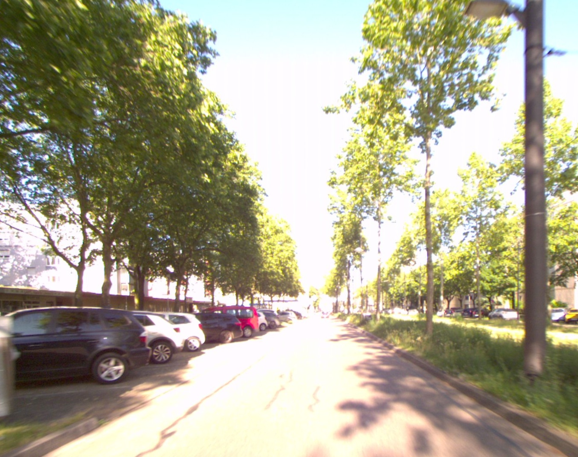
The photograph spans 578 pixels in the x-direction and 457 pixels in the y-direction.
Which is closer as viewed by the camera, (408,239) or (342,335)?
(342,335)

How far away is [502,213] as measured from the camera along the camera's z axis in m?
37.7

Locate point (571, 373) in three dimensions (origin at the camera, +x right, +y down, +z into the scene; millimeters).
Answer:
(4193, 2075, 5144)

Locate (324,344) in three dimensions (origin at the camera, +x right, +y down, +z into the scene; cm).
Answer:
(167, 532, 1745)

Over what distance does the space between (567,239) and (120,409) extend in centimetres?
4661

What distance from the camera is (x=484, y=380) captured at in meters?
6.64

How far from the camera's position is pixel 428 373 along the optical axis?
8.32 m

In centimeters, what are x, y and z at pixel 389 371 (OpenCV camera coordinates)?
(266, 369, 962)

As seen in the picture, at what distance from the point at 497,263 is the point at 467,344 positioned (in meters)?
50.3

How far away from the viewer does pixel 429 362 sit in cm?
961

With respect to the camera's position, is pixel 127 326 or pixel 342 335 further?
pixel 342 335

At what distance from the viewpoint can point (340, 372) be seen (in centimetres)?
975

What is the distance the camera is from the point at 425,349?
11.1 meters

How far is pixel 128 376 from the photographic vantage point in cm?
923

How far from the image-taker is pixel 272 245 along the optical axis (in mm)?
55456

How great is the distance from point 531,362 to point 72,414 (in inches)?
295

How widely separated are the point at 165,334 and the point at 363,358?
246 inches

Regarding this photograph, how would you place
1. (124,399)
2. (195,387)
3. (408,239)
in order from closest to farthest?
(124,399), (195,387), (408,239)

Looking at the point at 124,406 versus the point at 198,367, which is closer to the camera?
the point at 124,406

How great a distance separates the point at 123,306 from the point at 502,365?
6020 cm

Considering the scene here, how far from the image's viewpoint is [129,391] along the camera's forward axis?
8068 mm

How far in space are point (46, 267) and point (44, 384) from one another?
6556 centimetres

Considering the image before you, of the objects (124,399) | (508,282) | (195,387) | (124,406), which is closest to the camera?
(124,406)
